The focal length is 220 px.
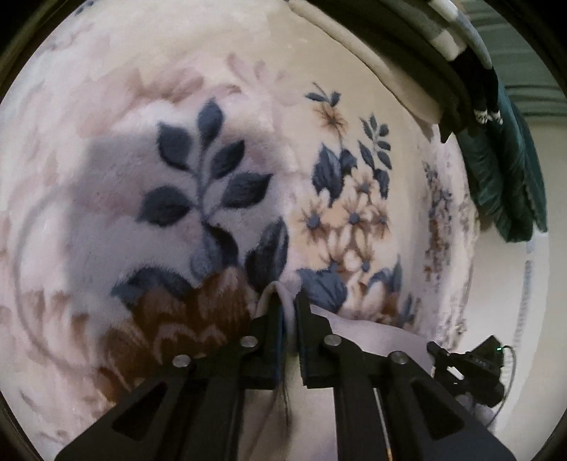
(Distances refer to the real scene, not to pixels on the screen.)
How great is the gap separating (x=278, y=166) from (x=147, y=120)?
7.4cm

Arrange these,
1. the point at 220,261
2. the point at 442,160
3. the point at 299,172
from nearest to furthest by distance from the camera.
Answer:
the point at 220,261, the point at 299,172, the point at 442,160

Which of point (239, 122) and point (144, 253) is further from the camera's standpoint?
point (239, 122)

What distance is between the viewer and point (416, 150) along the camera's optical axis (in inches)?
9.13

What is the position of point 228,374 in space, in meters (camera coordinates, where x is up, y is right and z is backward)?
(-0.045, -0.019, -0.060)

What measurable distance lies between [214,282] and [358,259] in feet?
0.361

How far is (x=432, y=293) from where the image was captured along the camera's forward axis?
0.295 m

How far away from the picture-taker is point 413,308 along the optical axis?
24.6 centimetres

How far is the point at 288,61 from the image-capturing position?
11.7 cm

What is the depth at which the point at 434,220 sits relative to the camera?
0.278 metres

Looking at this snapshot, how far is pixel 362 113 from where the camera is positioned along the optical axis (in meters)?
0.164

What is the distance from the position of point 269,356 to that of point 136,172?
0.093 metres

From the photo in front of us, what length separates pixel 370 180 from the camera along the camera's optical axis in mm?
169

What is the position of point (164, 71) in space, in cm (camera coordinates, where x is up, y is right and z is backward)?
(8.6, -6.2, -7.3)

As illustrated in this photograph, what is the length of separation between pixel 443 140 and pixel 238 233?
31.3 cm

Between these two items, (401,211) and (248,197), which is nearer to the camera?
(248,197)

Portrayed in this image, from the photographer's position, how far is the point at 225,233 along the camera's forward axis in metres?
0.100

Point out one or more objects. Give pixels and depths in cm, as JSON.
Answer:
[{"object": "floral blanket", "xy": [212, 141], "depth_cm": 9.4}]
